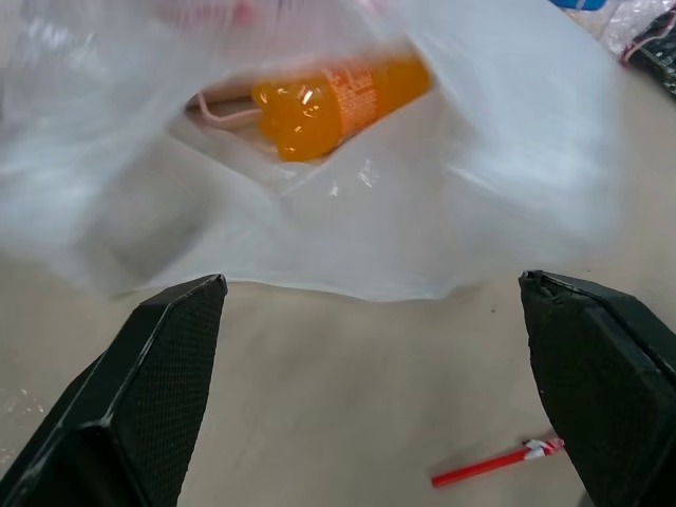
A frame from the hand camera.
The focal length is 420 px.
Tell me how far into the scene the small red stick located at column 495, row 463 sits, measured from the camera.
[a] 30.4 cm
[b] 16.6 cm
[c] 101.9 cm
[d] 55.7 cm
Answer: [b]
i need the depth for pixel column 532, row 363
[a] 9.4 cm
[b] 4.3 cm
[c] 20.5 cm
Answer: [a]
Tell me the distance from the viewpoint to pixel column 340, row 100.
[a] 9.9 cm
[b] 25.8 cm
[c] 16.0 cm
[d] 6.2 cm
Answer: [b]
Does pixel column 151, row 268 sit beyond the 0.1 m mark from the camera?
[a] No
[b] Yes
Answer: [b]
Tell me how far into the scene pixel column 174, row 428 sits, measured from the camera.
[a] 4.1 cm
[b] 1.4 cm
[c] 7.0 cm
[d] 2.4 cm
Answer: [c]
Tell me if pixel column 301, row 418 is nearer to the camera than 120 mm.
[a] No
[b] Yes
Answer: [a]
